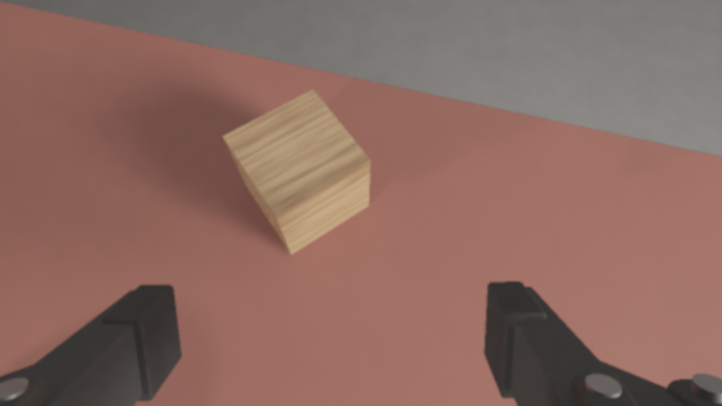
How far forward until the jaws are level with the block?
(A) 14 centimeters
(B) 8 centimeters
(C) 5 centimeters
C
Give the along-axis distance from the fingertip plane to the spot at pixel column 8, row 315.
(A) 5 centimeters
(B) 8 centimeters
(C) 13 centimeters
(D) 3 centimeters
A
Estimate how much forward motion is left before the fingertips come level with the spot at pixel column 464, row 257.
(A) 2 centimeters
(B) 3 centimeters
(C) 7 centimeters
C
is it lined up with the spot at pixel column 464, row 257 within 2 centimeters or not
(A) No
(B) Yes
A
